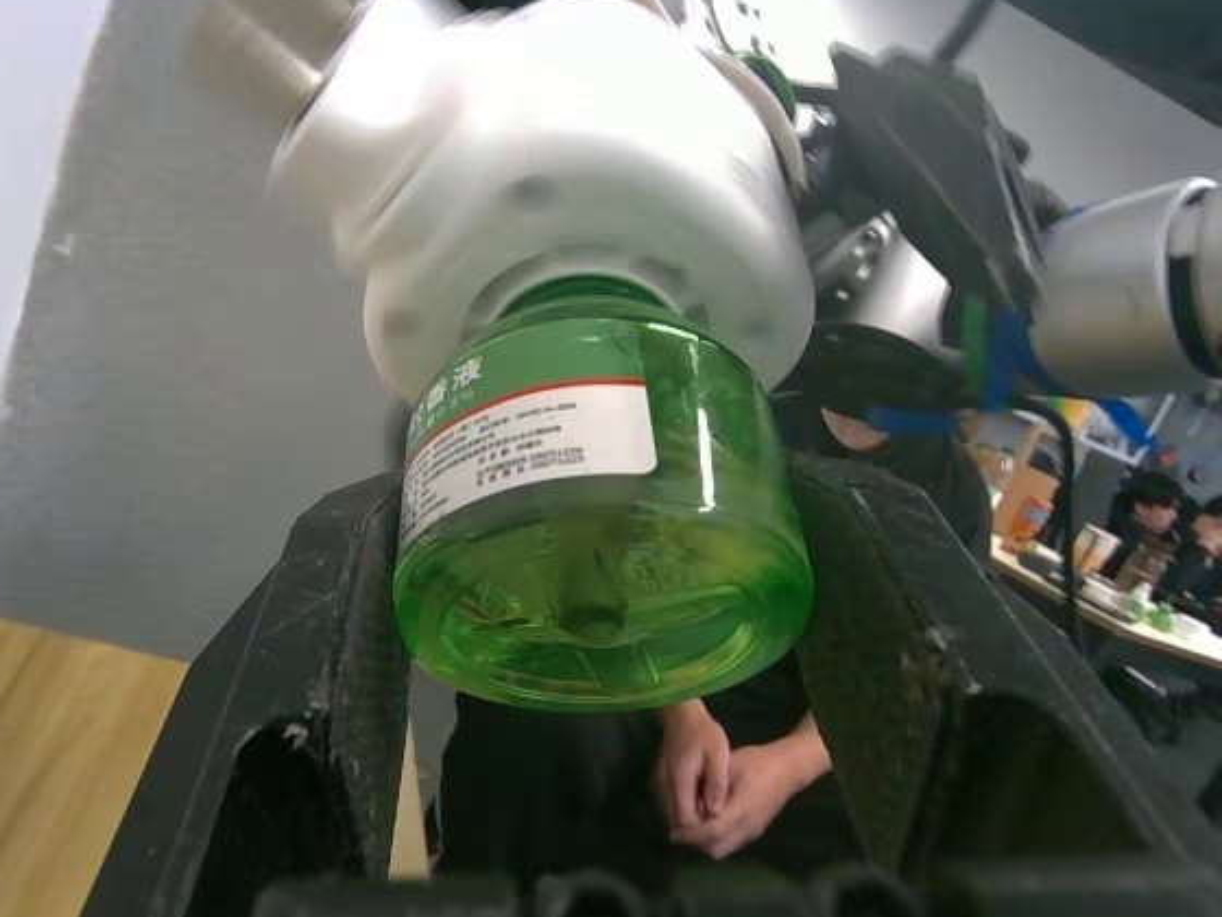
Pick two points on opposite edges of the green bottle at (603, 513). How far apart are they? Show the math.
Physical span ≈ 4.7 cm
Edge pixels: (603, 295), (603, 710)
Apparent span = 710 - 295 = 415 px
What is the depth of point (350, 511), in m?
0.088
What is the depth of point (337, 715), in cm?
6.4
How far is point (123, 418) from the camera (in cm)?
64.6
